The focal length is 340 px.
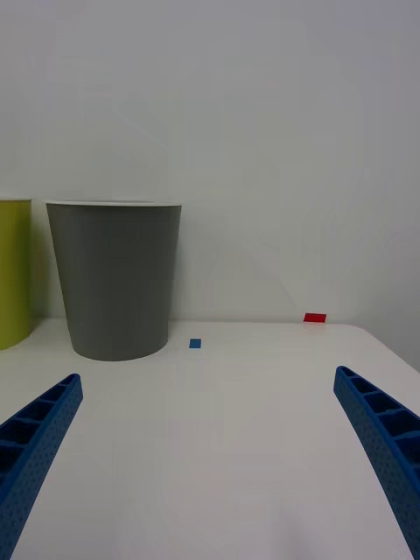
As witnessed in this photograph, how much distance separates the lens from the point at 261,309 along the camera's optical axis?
69.3cm

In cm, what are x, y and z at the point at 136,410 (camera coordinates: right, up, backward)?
(-8.4, -15.2, -39.8)

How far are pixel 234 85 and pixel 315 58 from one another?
14.1 centimetres

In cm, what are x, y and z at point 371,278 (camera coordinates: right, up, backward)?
(32.4, 0.4, -68.1)

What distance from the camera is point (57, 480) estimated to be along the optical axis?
0.297 metres

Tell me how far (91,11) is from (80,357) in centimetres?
53.6

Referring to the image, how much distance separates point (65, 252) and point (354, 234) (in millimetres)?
514

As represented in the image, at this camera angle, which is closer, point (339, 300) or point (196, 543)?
point (196, 543)

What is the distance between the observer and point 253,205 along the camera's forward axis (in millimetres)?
631

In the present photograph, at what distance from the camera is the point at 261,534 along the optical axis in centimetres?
25.7

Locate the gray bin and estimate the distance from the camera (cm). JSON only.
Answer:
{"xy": [115, 280], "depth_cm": 47.1}

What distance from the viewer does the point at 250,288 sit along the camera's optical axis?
67.9 centimetres

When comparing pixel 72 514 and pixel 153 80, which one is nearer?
pixel 72 514

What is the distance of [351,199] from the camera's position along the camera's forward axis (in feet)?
2.081

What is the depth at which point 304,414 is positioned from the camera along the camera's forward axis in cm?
40.4

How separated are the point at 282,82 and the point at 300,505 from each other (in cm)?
59.6

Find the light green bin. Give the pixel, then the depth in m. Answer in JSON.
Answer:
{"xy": [13, 271], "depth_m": 0.516}

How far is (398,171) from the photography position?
2.042 feet

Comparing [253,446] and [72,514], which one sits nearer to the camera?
[72,514]
